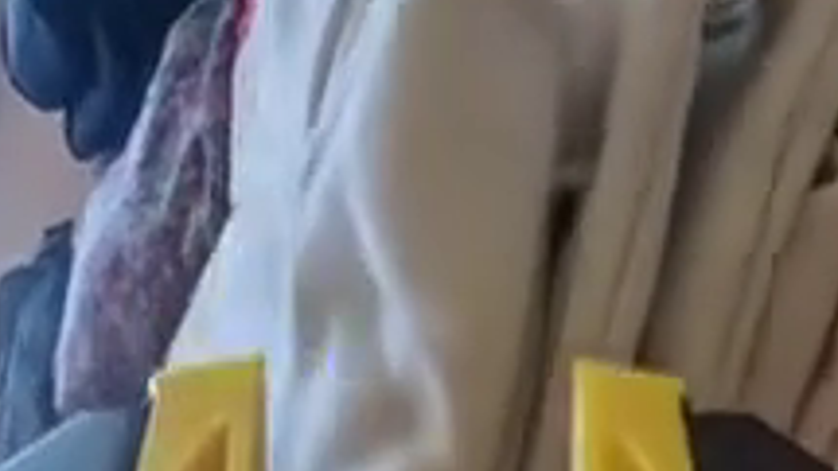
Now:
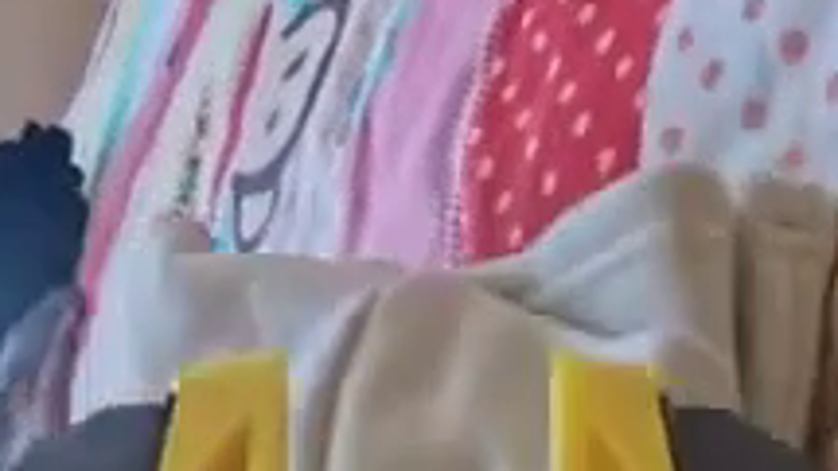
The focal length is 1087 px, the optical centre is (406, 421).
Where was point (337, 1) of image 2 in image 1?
out of view
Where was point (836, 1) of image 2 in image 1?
out of view
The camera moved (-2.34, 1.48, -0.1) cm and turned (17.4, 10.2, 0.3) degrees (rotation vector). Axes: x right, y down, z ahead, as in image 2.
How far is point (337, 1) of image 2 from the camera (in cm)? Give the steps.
Same point in image 1: out of view, so can't triangulate
Depth by eye ≈ 56.7 cm
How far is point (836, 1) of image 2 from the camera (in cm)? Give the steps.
Same point in image 1: out of view, so can't triangulate
Depth by eye ≈ 22.8 cm
